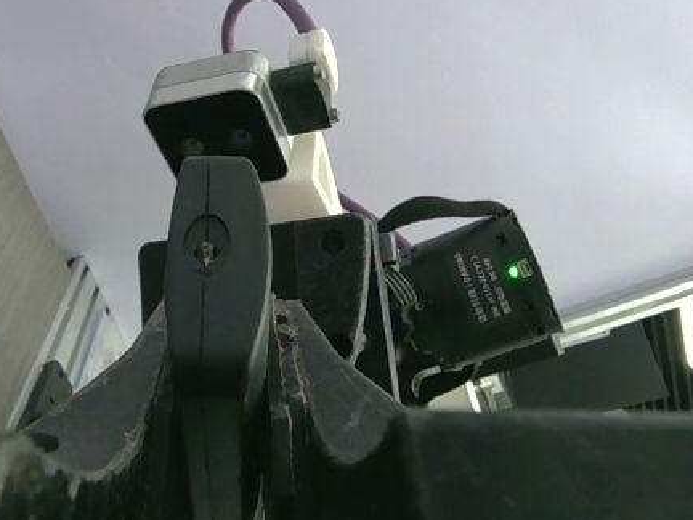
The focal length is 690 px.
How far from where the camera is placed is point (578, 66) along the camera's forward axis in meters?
0.801

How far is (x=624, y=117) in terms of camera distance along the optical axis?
0.837 metres

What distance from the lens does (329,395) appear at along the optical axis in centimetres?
9.1

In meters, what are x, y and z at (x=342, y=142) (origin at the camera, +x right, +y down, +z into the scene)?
(-0.007, -0.133, 0.784)

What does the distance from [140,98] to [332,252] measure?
57.7 centimetres

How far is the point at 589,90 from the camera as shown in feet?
2.674

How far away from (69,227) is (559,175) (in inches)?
22.58

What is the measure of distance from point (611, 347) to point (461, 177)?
43.0cm

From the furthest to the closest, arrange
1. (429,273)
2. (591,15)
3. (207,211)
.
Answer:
(591,15), (429,273), (207,211)

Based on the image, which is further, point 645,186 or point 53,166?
point 645,186

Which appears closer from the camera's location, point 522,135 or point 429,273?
point 429,273

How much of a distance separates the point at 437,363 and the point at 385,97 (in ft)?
1.724

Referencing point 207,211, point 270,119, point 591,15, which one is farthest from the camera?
point 591,15

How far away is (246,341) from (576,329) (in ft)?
2.919

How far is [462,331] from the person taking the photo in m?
0.288

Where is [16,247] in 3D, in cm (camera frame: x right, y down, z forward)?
(-31.0, -1.1, 61.6)

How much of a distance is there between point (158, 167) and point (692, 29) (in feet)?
2.006

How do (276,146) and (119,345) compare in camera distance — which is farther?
(119,345)

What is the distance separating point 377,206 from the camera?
824 mm

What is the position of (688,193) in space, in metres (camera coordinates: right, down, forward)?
(0.407, -0.082, 0.893)

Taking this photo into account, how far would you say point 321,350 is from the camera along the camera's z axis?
4.32 inches

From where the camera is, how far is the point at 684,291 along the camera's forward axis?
919 millimetres

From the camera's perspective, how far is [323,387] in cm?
9.4
